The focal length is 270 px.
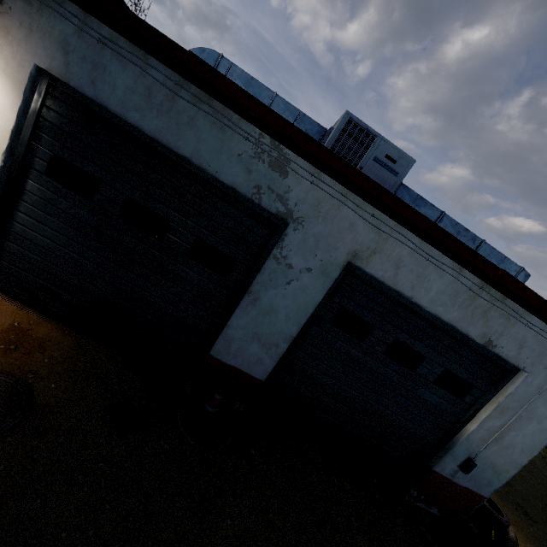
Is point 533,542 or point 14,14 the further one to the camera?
point 533,542

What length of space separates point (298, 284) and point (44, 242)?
148 inches

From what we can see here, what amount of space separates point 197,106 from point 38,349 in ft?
12.7

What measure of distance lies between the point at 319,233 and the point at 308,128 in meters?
2.02

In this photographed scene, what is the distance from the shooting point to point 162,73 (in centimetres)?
328

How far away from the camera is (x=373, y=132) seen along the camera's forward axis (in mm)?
4344

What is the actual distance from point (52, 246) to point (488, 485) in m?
8.55

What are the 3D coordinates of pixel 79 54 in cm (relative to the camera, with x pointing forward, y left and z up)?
(324, 230, 260)

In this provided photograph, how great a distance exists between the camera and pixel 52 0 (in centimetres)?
309

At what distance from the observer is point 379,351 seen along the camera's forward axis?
14.9 ft

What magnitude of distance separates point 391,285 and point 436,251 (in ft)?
2.51

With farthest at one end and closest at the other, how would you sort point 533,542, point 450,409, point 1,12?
point 533,542 > point 450,409 > point 1,12

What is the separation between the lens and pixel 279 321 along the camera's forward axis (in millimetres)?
4191

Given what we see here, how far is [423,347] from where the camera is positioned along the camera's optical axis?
4520mm

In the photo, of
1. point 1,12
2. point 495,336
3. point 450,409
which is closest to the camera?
point 1,12

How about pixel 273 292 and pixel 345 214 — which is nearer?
pixel 345 214

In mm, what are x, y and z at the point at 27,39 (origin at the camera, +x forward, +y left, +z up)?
(3197, 2873, 2733)

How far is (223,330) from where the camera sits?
14.0 ft

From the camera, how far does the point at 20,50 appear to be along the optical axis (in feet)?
10.6

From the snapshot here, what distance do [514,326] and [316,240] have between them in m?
3.42

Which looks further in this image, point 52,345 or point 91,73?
point 52,345

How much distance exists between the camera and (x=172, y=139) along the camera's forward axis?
3.50m

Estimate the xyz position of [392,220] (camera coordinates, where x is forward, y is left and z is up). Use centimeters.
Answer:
(379, -165, 74)
